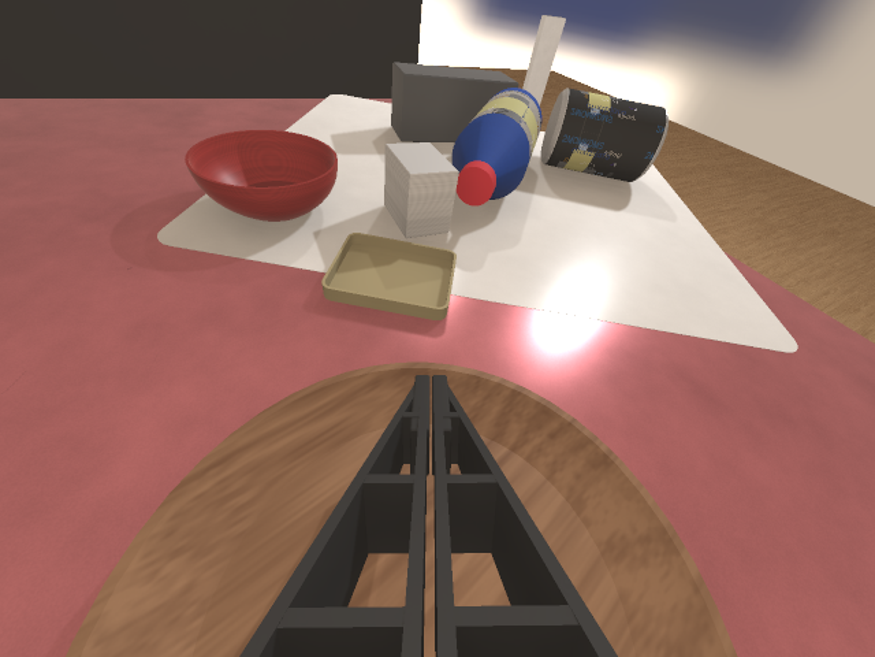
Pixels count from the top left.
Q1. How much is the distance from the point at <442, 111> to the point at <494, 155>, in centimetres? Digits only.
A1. 16.1

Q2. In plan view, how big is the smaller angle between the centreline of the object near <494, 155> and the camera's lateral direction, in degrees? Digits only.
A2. 72

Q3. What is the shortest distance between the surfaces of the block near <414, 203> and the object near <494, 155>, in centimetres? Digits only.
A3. 0.8

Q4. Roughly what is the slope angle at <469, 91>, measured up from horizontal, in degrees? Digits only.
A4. 90

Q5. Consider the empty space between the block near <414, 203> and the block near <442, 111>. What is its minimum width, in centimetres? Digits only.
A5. 13.5

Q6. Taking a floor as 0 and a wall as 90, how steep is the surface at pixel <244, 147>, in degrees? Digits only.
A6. 75

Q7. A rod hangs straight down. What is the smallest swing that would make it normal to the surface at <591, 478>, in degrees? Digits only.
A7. 28

